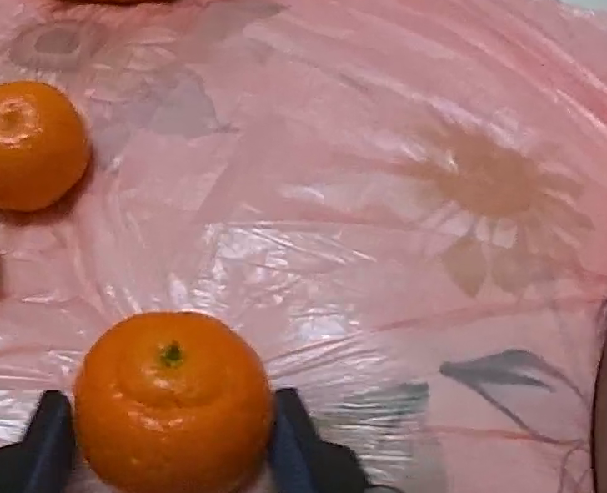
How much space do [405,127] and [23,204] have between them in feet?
0.448

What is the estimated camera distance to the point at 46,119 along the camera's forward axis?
0.140 m

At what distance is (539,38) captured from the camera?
0.246 meters

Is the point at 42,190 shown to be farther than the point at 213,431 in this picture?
Yes

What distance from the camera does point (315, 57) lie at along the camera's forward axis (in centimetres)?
21.1

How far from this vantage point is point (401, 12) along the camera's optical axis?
248 mm

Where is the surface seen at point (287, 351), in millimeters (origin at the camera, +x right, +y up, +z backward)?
(-4, -26, -127)

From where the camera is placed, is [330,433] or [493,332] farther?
[493,332]

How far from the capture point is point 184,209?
5.95 inches

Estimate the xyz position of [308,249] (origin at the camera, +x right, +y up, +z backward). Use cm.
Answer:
(0.1, -0.1, -14.7)

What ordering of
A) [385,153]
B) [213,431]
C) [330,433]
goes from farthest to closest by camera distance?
[385,153] > [330,433] > [213,431]

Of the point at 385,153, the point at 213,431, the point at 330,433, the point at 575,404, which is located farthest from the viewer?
the point at 385,153

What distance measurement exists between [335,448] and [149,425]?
3.6cm

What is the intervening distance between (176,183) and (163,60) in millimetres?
76

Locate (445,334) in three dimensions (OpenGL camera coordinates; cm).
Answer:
(4.0, -2.3, -13.8)

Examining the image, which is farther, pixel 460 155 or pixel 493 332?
pixel 460 155

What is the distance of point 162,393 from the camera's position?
92 millimetres

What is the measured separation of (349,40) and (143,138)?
0.362 feet

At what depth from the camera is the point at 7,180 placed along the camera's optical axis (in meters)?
0.136

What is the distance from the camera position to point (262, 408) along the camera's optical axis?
103mm

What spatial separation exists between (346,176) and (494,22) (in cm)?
16.0

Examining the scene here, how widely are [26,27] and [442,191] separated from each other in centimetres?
21.5

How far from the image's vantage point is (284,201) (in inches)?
6.21
